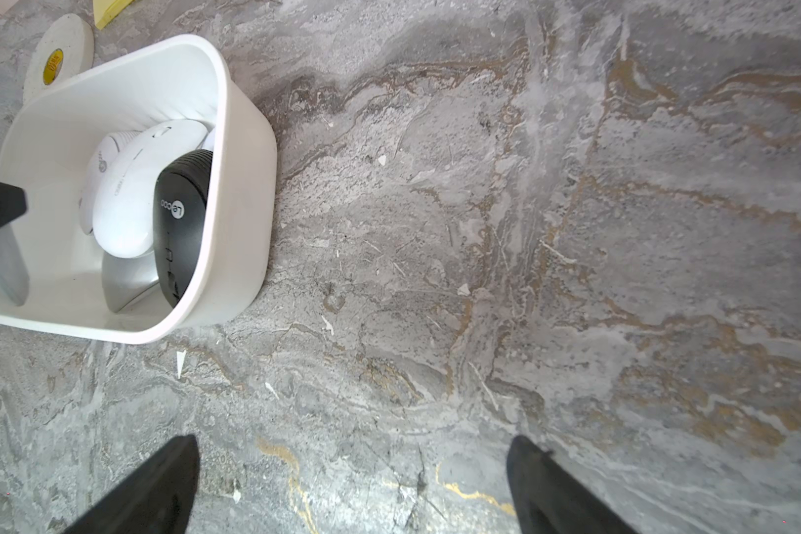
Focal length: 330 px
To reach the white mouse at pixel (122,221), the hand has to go left.
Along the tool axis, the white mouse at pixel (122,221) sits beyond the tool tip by 0.14 m.
